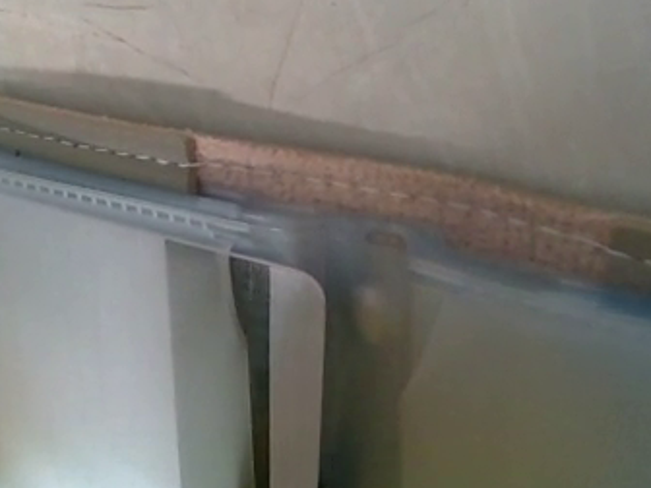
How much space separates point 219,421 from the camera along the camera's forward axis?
91 mm

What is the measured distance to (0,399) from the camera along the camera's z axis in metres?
0.109

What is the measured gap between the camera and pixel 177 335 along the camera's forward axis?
0.293ft

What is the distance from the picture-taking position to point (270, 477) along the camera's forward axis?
0.089 metres

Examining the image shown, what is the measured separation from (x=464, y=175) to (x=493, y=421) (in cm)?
2.5

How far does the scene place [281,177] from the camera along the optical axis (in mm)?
83

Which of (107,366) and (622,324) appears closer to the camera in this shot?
(622,324)

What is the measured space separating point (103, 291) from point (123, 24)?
32 millimetres

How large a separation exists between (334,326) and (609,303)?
0.028 m

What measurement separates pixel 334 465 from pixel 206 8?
0.178 feet

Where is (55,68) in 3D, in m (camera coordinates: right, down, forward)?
(-0.034, -0.022, 0.095)

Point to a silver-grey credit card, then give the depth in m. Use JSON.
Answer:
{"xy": [293, 363], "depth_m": 0.083}

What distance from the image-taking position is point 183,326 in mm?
88

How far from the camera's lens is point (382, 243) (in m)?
0.079

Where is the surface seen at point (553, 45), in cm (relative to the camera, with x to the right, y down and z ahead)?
(1.9, -1.7, 6.6)

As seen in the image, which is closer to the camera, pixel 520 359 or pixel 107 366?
pixel 520 359

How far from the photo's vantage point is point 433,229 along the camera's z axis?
0.253 feet
